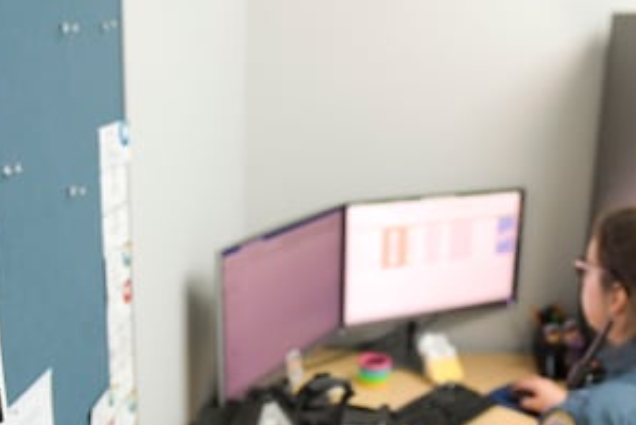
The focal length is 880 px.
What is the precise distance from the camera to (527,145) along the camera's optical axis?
2.41 metres

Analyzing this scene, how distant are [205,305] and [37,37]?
99 cm

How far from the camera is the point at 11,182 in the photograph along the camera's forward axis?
860 millimetres

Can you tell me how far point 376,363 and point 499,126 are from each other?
73 cm

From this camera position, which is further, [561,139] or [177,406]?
[561,139]

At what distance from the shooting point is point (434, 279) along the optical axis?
233 cm

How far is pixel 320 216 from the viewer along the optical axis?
2.05 m

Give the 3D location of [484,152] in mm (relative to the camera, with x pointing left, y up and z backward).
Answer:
(-458, 165, -2409)

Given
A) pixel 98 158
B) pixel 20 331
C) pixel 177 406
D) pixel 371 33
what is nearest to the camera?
pixel 20 331

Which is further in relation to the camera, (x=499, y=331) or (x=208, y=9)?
(x=499, y=331)

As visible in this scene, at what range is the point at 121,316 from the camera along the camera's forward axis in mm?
1249

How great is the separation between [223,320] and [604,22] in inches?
52.5

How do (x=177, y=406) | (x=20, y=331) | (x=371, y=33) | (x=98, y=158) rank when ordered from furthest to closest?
(x=371, y=33)
(x=177, y=406)
(x=98, y=158)
(x=20, y=331)

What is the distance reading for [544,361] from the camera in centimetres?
235

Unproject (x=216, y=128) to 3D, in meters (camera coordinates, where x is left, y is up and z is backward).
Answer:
(0.22, 0.18, -2.00)

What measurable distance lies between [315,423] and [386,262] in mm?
741

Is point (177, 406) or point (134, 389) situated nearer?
point (134, 389)

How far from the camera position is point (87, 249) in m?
1.10

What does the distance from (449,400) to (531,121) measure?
81 cm

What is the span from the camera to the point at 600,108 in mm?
2376

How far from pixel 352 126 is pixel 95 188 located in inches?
52.6

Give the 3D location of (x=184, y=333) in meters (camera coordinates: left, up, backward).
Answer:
(0.26, -0.24, -1.71)

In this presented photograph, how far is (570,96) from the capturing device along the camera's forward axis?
93.4 inches
